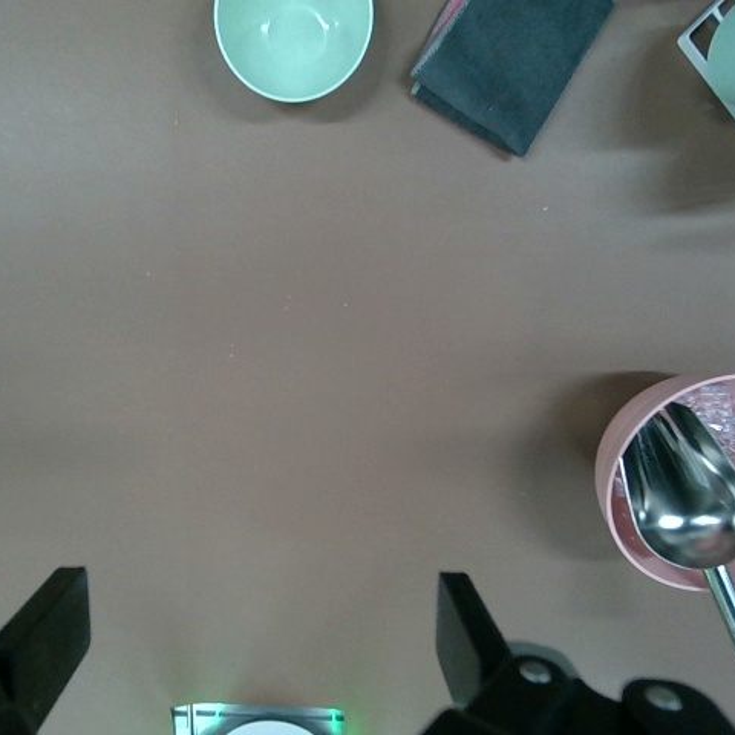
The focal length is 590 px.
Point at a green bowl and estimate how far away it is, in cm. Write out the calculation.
Location: (293, 43)
Edges: (221, 52), (365, 52)
Apparent size = 365 − 221 = 144 px
Real size ≈ 11.1 cm
Depth = focal length × real size / apparent size = 590 × 11.1 / 144 = 45.5 cm
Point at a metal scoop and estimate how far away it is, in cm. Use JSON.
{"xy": [686, 498], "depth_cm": 51.1}
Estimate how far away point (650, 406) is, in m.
0.480
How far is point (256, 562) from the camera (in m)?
0.619
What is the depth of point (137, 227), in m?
0.537
